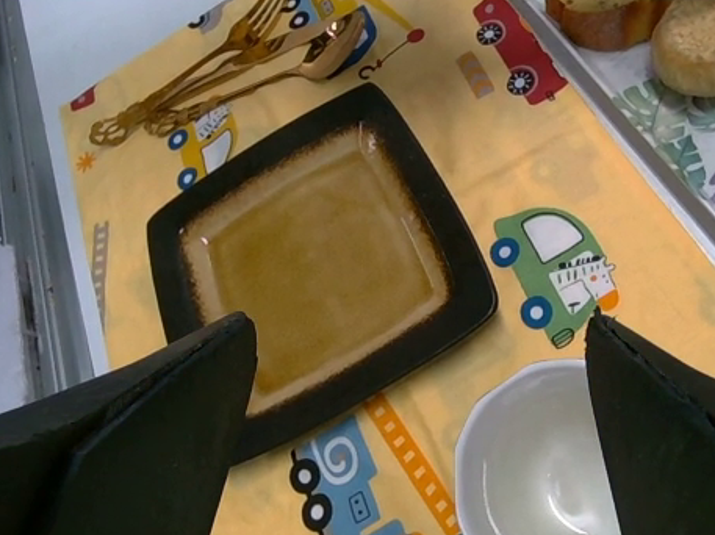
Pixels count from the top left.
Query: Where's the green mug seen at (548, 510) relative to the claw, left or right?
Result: right
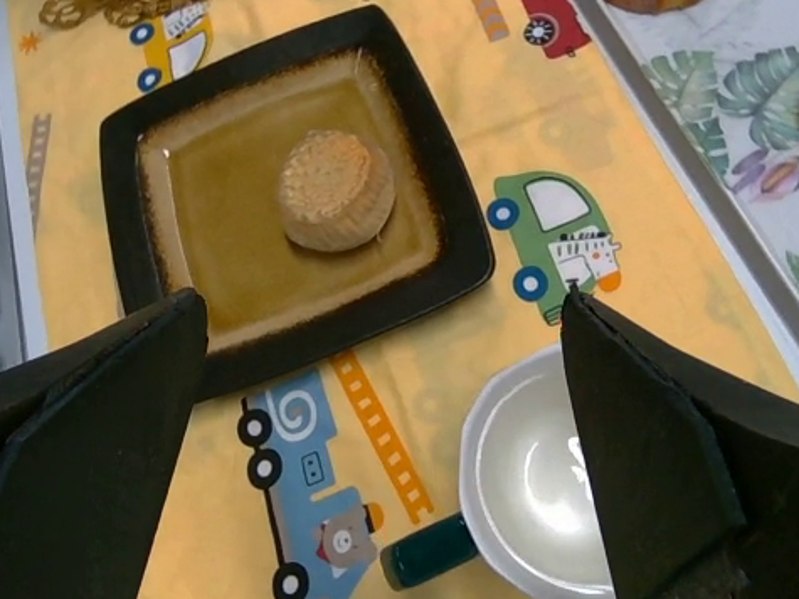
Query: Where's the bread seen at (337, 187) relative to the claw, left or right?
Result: left
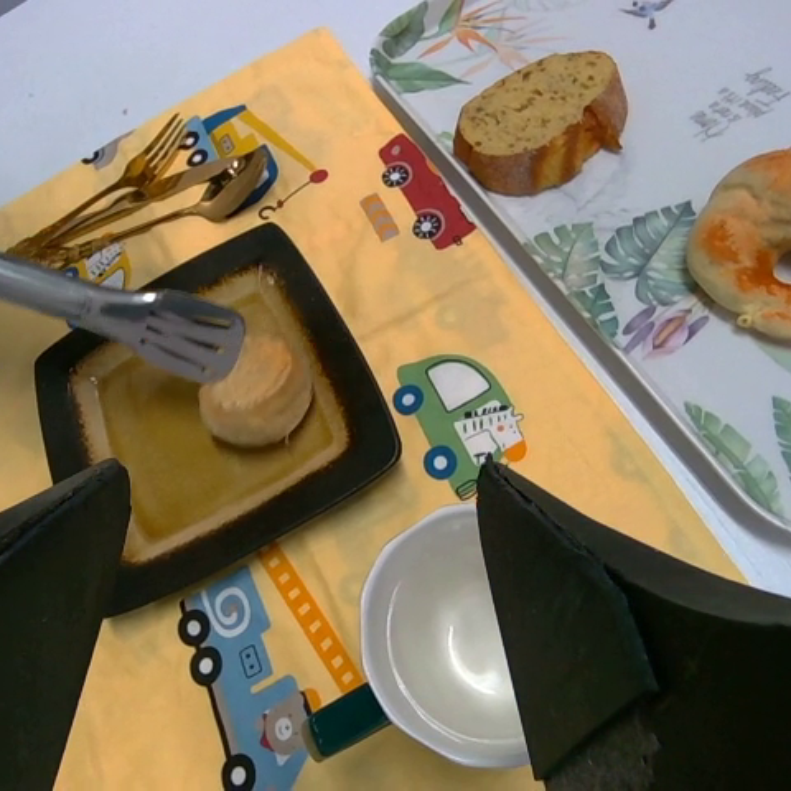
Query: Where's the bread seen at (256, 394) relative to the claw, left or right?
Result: left
